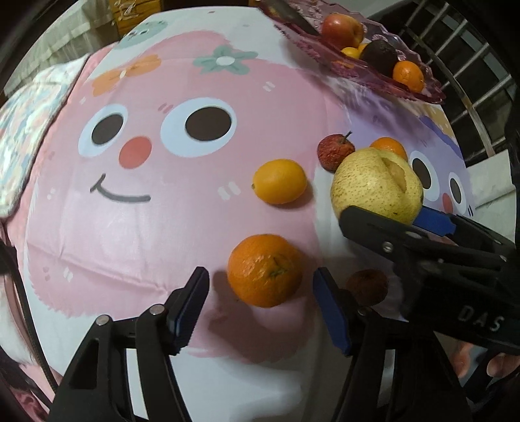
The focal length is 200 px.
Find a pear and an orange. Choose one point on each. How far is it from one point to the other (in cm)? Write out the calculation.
Pear: pixel (374, 180), depth ≈ 9.8 cm
Orange: pixel (264, 266), depth ≈ 10.3 cm
Offset across the image ≈ 7.8 cm
Depth offset = 10.3 − 9.8 = 0.5 cm
Straight-line distance = √(offset across the image² + depth offset²) = √(7.8² + 0.5²) = 7.8 cm
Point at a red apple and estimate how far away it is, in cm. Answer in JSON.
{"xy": [334, 147], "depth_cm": 13.8}
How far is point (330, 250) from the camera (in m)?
0.15
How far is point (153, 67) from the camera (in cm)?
16.7
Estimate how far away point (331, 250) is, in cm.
14.6
